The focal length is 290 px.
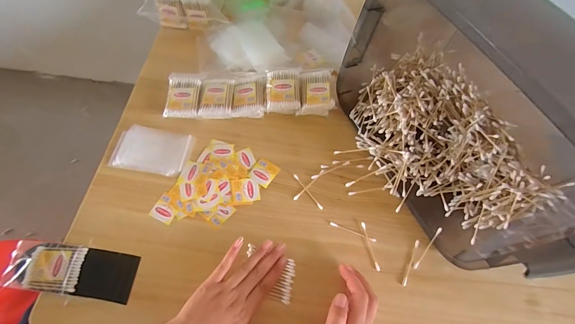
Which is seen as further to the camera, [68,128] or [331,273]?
[68,128]

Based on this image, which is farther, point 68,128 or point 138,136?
point 68,128

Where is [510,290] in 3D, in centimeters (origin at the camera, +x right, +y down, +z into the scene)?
(32.4, 18.7, 42.4)

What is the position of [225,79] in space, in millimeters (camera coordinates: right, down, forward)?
(-113, -150, 533)

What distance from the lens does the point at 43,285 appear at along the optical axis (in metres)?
0.404

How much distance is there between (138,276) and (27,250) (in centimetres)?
17.1

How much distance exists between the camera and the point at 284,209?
0.465 m

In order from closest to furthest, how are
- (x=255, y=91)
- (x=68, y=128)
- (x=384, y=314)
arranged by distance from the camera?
(x=384, y=314), (x=255, y=91), (x=68, y=128)

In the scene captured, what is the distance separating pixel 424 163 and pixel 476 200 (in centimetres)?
9.0

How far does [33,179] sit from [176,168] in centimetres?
84.3

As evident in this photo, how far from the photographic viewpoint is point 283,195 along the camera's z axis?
473mm

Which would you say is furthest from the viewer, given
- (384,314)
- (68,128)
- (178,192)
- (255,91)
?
(68,128)

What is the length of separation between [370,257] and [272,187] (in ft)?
0.606

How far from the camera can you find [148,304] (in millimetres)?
406

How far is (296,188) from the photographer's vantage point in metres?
0.477

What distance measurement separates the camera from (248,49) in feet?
1.882

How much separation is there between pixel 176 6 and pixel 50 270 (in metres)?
0.505

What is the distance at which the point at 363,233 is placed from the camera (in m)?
0.446

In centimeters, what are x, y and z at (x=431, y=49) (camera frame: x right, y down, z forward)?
(26.4, -20.6, 53.7)

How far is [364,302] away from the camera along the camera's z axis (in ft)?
1.152

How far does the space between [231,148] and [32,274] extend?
332 millimetres

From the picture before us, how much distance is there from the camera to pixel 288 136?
0.526 metres

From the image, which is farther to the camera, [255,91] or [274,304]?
[255,91]
